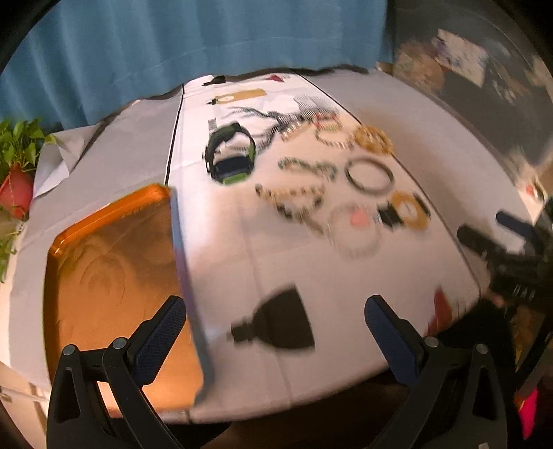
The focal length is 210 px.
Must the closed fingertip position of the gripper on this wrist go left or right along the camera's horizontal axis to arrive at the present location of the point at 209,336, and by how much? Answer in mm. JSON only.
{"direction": "left", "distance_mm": 54}

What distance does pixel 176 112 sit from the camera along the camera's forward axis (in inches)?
15.06

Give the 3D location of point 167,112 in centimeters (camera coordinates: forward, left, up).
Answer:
(39.0, 24.9, 28.4)

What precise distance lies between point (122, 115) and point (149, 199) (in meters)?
0.469

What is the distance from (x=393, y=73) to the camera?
19.71 inches

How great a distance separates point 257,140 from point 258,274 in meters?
0.202

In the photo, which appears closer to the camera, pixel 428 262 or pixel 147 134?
pixel 428 262

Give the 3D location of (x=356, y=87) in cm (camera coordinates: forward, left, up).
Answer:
(41.3, -20.4, 36.9)

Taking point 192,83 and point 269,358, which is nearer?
point 269,358

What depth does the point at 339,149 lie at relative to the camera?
0.270 m

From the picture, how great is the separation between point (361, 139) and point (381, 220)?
14.7cm

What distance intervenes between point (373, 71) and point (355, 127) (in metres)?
0.490

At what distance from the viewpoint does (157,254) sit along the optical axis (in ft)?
0.656

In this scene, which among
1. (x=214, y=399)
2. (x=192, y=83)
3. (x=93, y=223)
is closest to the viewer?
(x=214, y=399)

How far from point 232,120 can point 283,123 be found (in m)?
0.093

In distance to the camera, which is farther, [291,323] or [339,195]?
[339,195]

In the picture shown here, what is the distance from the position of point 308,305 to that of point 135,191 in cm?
27.4

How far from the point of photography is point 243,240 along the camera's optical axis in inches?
7.97

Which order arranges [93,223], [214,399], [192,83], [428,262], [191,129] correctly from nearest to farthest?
[214,399]
[428,262]
[93,223]
[191,129]
[192,83]

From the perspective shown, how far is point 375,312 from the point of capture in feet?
0.302

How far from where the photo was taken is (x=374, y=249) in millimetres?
190

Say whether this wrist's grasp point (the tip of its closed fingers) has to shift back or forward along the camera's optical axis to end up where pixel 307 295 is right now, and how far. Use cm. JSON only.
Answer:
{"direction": "forward", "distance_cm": 4.1}

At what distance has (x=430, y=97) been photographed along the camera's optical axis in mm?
401

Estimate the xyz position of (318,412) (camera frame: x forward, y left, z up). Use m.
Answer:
(0.121, -0.035, -0.141)

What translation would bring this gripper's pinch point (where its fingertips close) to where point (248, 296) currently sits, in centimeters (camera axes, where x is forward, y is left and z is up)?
(4.3, 2.2, -1.8)

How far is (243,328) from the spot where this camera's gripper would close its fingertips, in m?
0.057

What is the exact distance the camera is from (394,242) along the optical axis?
192 mm
